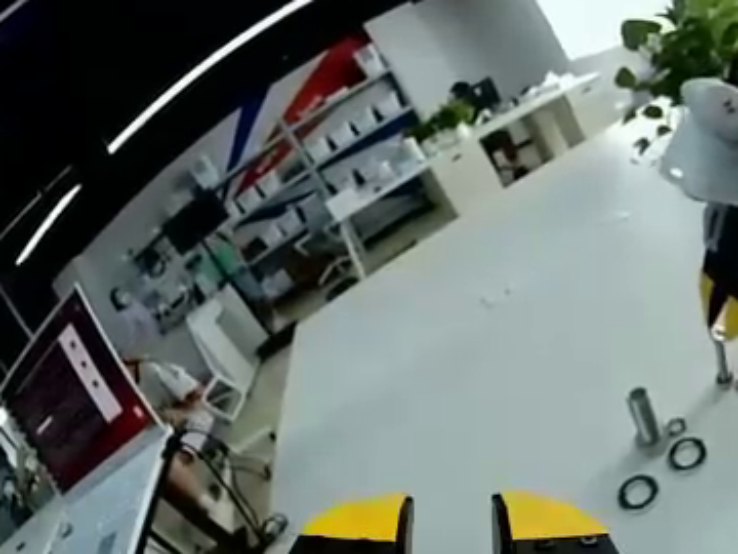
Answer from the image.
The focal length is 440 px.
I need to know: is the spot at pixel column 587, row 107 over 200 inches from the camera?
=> no
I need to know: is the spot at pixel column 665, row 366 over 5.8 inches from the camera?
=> yes
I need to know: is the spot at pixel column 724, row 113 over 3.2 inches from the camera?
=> yes
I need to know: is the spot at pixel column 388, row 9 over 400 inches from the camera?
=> no
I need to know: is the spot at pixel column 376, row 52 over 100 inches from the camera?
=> yes
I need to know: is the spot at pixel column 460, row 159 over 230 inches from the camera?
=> no
